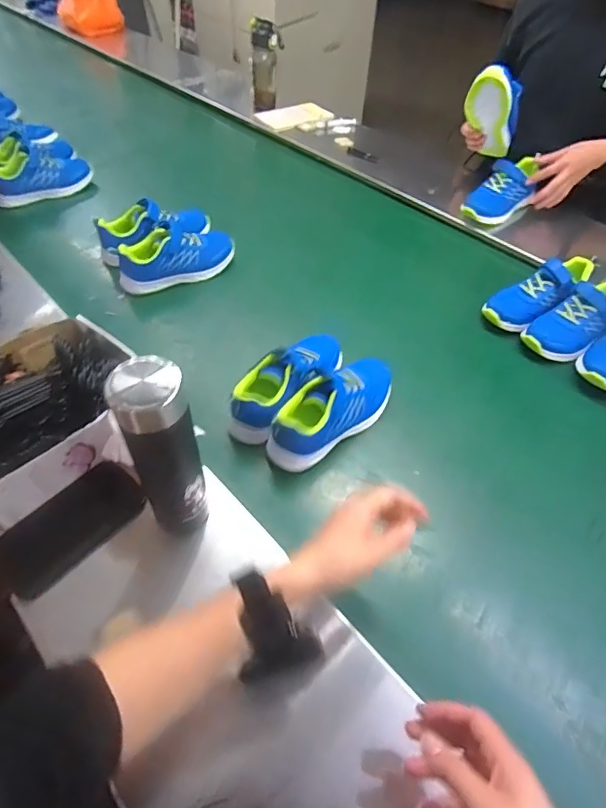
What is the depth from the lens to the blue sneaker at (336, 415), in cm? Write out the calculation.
Edge pixels: (266, 455), (390, 370)
Real span across the line of sight ≈ 20.9 cm
Span in the image = √((390 − 266)² + (455 − 370)²) = 150 px
Focal length ≈ 460 px
Distance = focal length × real span / span in the image = 460 × 20.9 / 150 = 64.1 cm
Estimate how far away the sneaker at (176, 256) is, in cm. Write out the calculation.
Edge pixels: (118, 269), (233, 242)
Real span across the line of sight ≈ 21.8 cm
Span in the image = √((233 − 118)² + (269 − 242)²) = 118 px
Distance = focal length × real span / span in the image = 460 × 21.8 / 118 = 85.0 cm
